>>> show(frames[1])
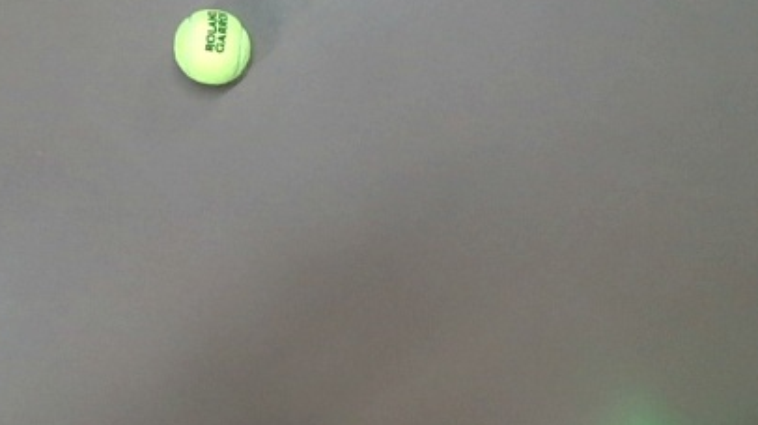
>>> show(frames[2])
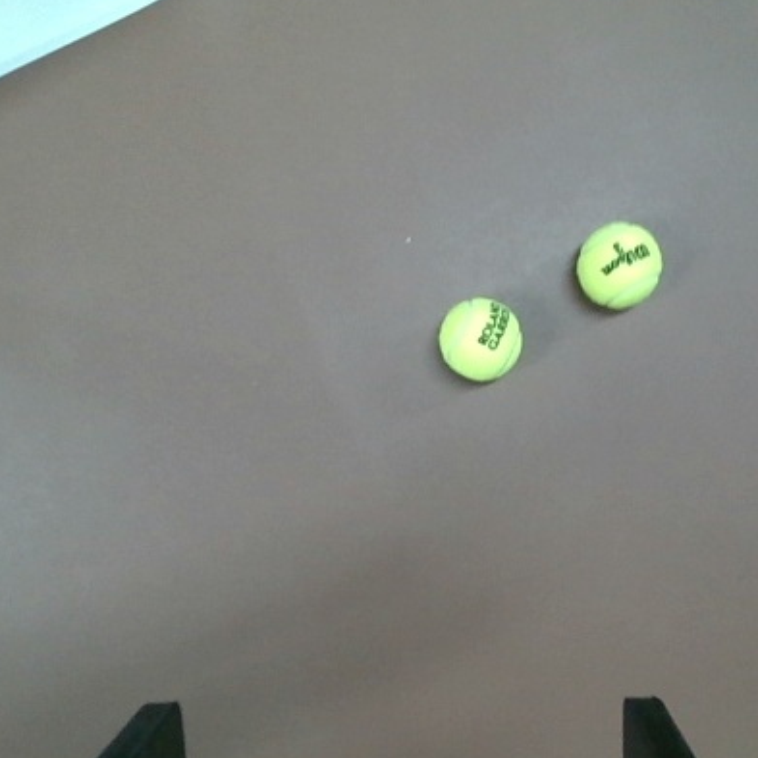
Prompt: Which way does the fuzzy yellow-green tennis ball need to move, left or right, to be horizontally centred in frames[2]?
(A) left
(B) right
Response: (A)

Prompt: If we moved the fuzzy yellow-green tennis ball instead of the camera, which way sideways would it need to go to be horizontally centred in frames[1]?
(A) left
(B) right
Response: (B)

